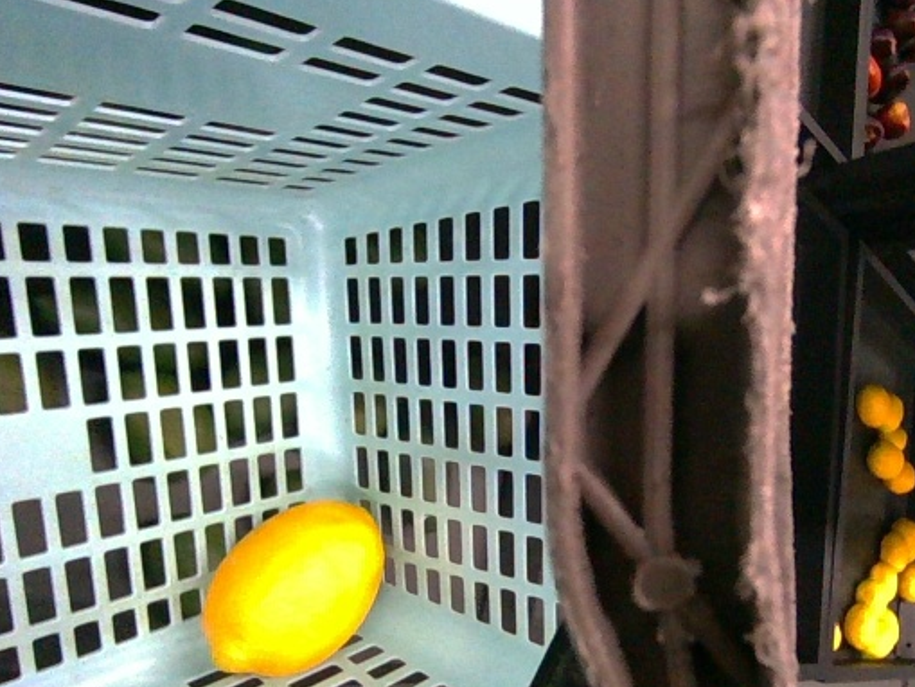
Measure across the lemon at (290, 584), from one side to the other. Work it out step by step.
Physical size ≈ 6.5 cm
Opposite edges: (260, 523), (327, 657)
Size in pixels = √((327 - 260)² + (657 - 523)²) = 150 px
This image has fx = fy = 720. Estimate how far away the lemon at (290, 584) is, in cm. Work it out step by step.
Depth = focal length × physical size / size in pixels = 720 × 6.5 / 150 = 31.2 cm
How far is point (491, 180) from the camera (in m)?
0.268
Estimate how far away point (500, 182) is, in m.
0.266
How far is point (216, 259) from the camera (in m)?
0.306
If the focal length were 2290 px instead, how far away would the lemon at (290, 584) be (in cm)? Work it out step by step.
Depth = focal length × physical size / size in pixels = 2290 × 6.5 / 150 = 99.2 cm
